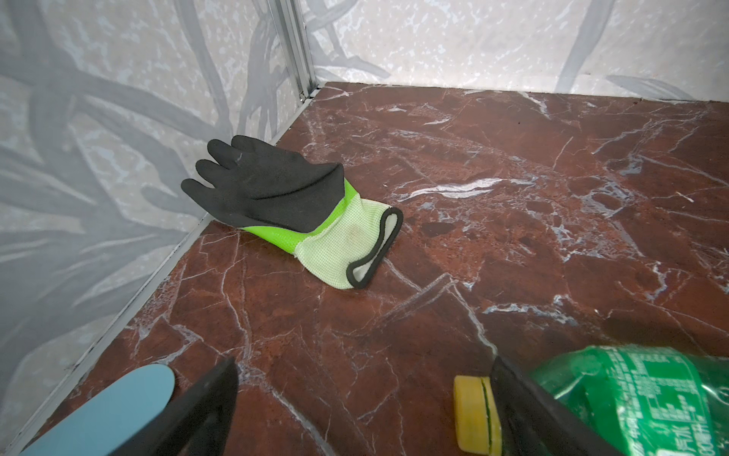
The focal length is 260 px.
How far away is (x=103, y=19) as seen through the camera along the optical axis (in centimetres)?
20.8

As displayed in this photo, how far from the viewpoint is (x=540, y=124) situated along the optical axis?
0.285 metres

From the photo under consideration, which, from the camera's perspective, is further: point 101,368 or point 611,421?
point 101,368

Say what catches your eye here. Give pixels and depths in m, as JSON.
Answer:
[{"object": "green bottle", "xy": [631, 402], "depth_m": 0.108}]

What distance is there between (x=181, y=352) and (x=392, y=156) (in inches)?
9.52

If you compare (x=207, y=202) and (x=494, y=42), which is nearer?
(x=207, y=202)

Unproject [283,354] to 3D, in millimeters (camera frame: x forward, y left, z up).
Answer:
(168, 52, -78)

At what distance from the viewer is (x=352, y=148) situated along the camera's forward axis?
295 millimetres

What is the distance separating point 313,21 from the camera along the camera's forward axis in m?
0.388

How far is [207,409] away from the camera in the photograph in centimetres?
7.8

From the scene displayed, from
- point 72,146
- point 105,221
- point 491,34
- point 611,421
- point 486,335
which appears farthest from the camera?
point 491,34

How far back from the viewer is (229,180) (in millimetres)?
250

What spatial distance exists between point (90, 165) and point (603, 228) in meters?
0.421

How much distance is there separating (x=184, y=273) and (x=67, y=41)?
0.183 meters

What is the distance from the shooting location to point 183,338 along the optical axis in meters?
0.181

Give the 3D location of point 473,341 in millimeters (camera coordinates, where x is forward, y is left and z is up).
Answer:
(161, -69, -67)

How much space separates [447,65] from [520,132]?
16.4cm

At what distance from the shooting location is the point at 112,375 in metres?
0.171
